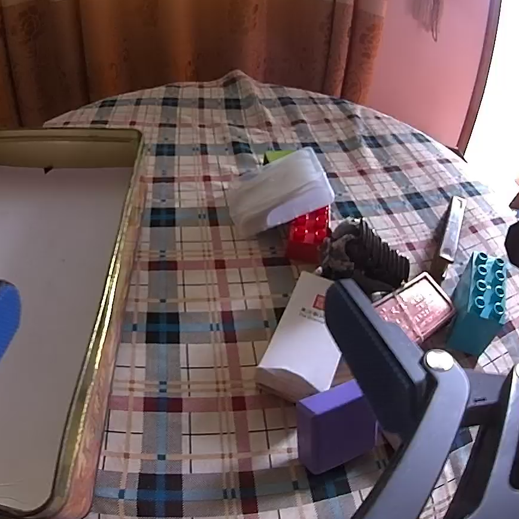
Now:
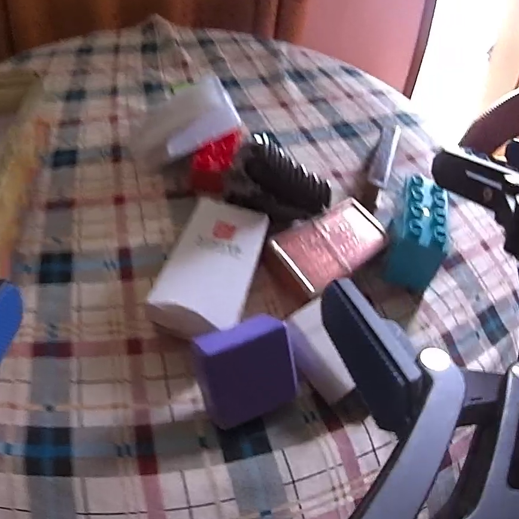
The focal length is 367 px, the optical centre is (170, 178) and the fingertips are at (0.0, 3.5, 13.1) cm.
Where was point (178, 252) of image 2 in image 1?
[284, 322]
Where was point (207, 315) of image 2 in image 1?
[311, 380]
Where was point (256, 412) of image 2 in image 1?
[343, 460]
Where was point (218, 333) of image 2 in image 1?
[319, 395]
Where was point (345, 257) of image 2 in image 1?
[418, 326]
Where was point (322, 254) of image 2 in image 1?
[401, 324]
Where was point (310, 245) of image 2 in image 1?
[391, 315]
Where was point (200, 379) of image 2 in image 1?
[302, 434]
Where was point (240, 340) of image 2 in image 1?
[341, 403]
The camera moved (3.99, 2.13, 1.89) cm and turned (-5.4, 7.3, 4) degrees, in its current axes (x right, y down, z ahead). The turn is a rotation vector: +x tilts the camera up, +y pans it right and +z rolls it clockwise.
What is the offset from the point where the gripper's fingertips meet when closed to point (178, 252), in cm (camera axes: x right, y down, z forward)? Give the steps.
In image 1: (284, 322)
Lens distortion: too large to triangulate
Depth ≈ 18.0 cm
Right of the camera = (x − centre x) × depth ÷ focal length = (178 − 170) × 18.0 ÷ 367 = 0.4 cm
Down from the camera = (y − centre y) × depth ÷ focal length = (252 − 178) × 18.0 ÷ 367 = 3.6 cm
From the fingertips = (right, down, depth) − fingertips = (0.4, 3.6, 18.0) − (0.0, 3.5, 13.1) = (0.4, 0.1, 4.9) cm
If I closed now, would that point be between the fingertips? no
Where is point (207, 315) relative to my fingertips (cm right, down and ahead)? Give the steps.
In image 1: (311, 380)
Lens distortion: too large to triangulate
Depth ≈ 15.3 cm
Right of the camera ≈ 1.6 cm
Down from the camera ≈ 6.0 cm
From the fingertips = (right, down, depth) − fingertips = (1.6, 6.0, 15.3) − (0.0, 3.5, 13.1) = (1.6, 2.5, 2.2) cm
If I closed now, would that point be between the fingertips? no
